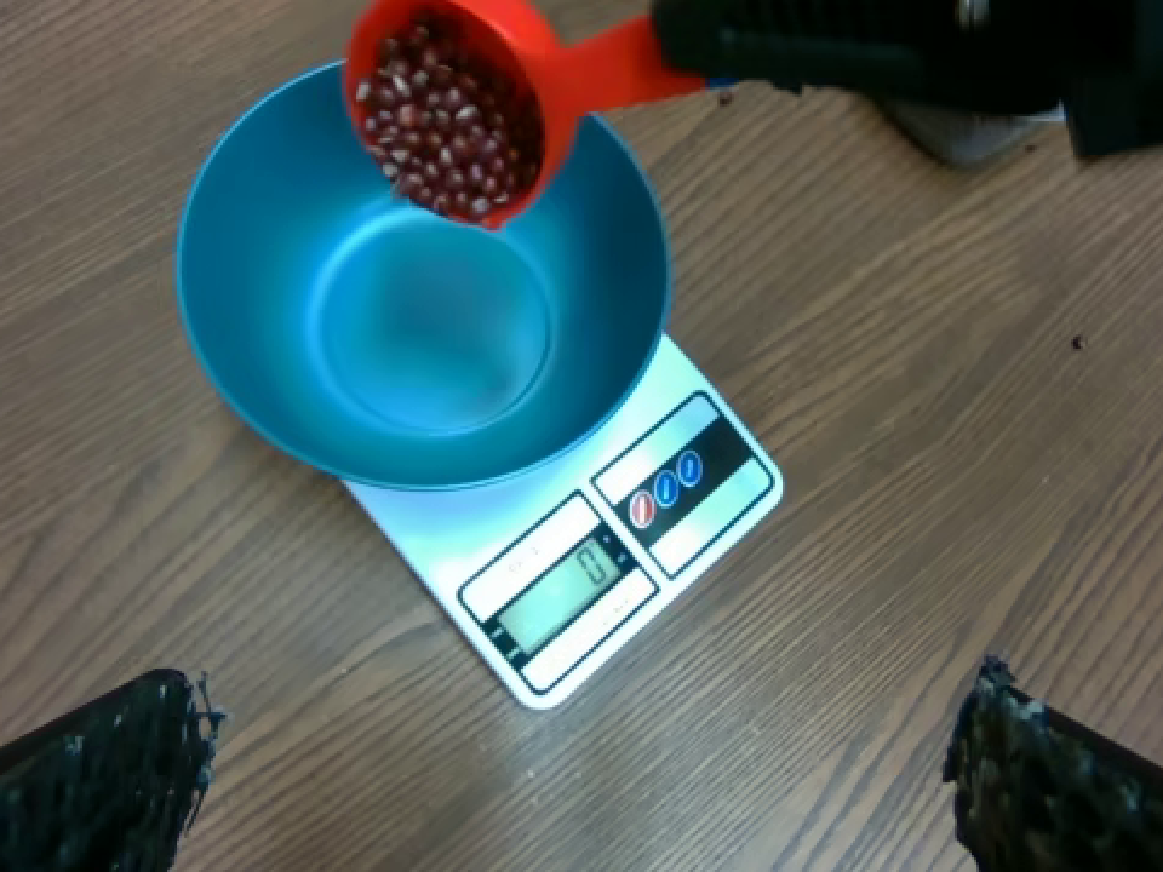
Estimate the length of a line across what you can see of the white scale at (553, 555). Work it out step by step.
Real size ≈ 15.1 cm
Edge pixels: (442, 603), (714, 388)
Size in pixels = sqrt((714 - 442)^2 + (603 - 388)^2) = 347 px
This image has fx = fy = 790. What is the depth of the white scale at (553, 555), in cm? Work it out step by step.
Distance = focal length * real size / size in pixels = 790 * 15.1 / 347 = 34.4 cm
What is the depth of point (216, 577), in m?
0.326
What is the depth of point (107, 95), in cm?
38.2
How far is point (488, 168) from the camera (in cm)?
21.3
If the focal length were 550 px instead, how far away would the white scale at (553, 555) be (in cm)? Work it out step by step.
Distance = focal length * real size / size in pixels = 550 * 15.1 / 347 = 23.9 cm
